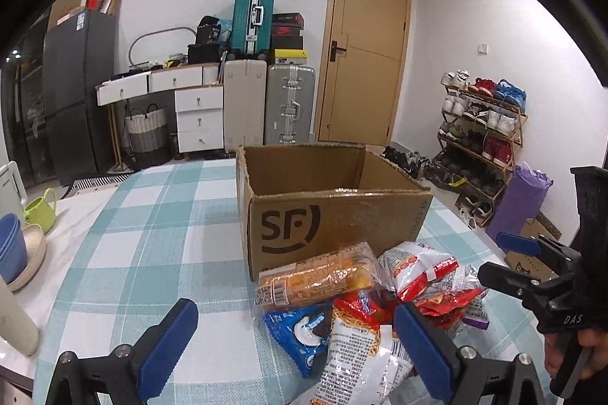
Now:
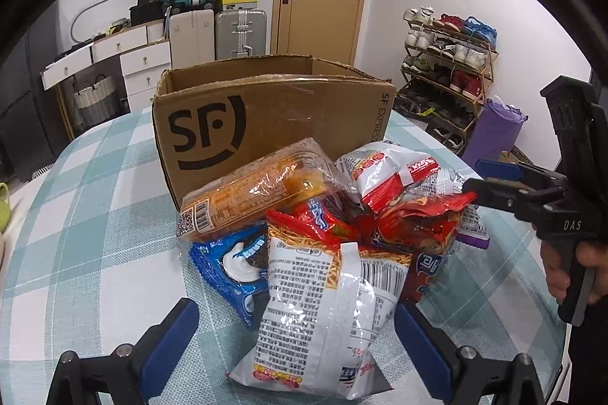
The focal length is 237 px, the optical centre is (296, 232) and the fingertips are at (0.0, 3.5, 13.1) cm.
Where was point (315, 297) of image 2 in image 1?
[361, 360]
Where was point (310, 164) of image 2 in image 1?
[365, 269]
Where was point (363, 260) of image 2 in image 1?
[394, 339]
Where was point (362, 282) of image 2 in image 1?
[392, 353]
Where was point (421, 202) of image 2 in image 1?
[437, 301]
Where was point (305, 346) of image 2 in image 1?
[350, 389]
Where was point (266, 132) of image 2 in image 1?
[331, 231]
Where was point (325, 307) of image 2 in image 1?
[367, 367]
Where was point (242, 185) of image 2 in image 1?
[313, 275]
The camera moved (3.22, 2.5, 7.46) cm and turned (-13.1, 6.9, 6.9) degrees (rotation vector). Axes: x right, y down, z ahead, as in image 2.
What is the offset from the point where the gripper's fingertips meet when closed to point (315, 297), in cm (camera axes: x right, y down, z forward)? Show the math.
In image 1: (361, 360)
Lens distortion: too large to triangulate
Estimated depth ≈ 12.1 cm
Right of the camera = (x - centre x) · depth / focal length = (315 - 296) · 12.1 / 237 = 1.0 cm
Down from the camera = (y - centre y) · depth / focal length = (297 - 232) · 12.1 / 237 = 3.3 cm
Offset = (right, down, depth) - fingertips = (1.0, 3.3, 12.1) - (0.0, 3.5, 13.1) = (1.0, -0.2, -1.0) cm
Between the fingers? yes
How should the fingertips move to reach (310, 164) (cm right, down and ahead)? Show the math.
In image 1: (365, 269)
Lens distortion: too large to triangulate
Estimated depth ≈ 16.5 cm
Right of the camera ≈ 1.0 cm
Down from the camera ≈ -4.9 cm
Offset = (right, down, depth) - fingertips = (1.0, -4.9, 16.5) - (0.0, 3.5, 13.1) = (1.0, -8.4, 3.4) cm
Between the fingers? no
